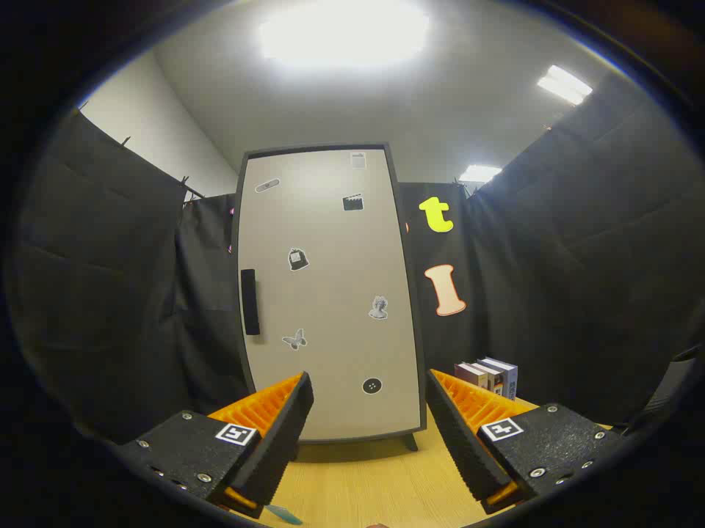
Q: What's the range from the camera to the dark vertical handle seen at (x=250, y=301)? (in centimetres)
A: 42.0 cm or so.
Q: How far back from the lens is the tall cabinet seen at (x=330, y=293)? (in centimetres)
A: The camera is 44.8 cm from the tall cabinet seen at (x=330, y=293).
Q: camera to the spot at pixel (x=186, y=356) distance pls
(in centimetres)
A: Approximately 86.5 cm.
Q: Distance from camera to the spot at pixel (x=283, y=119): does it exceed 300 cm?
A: no
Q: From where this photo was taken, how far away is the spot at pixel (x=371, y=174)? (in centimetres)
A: Around 52.8 cm.
